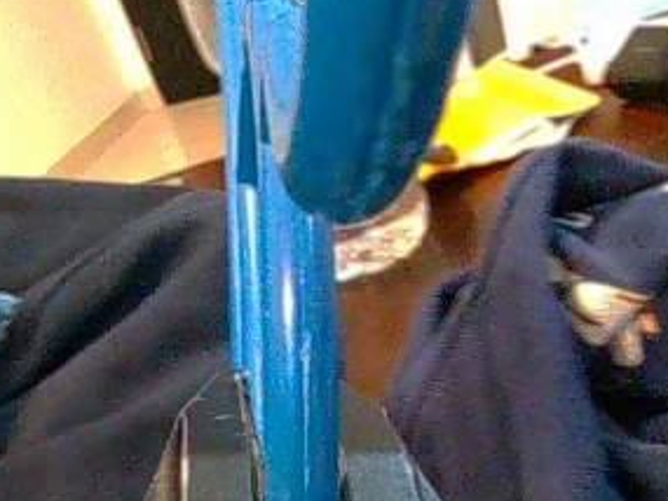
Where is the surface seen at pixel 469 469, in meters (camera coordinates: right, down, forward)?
(0.029, 0.048, 0.215)

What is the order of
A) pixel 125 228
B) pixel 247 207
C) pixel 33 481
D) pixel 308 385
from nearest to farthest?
pixel 308 385 → pixel 247 207 → pixel 33 481 → pixel 125 228

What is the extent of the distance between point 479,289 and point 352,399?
15.7cm

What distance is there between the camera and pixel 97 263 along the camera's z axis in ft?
0.792

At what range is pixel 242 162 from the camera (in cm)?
12.0

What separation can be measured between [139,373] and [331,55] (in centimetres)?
16.9

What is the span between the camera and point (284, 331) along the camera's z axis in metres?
0.077

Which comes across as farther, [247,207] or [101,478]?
[101,478]

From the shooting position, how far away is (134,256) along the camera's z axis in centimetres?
23.7

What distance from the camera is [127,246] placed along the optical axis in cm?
24.0

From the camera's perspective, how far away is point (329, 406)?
77 millimetres

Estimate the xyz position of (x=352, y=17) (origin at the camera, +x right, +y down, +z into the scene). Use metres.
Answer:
(0.001, -0.012, 0.049)

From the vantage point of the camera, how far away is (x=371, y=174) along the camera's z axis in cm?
5.5

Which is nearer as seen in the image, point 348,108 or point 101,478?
point 348,108

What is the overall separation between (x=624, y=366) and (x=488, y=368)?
43 mm

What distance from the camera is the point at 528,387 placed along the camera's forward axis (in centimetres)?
21.6

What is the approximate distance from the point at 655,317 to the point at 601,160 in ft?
0.166
